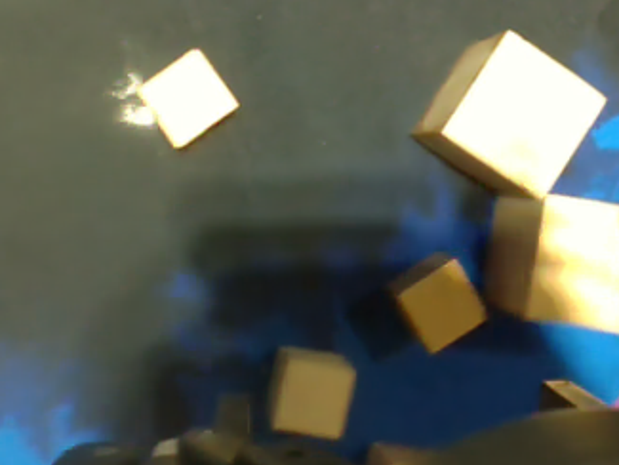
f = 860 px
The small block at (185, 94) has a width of 31 millimeters.
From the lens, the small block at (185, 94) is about 355 millimeters away.
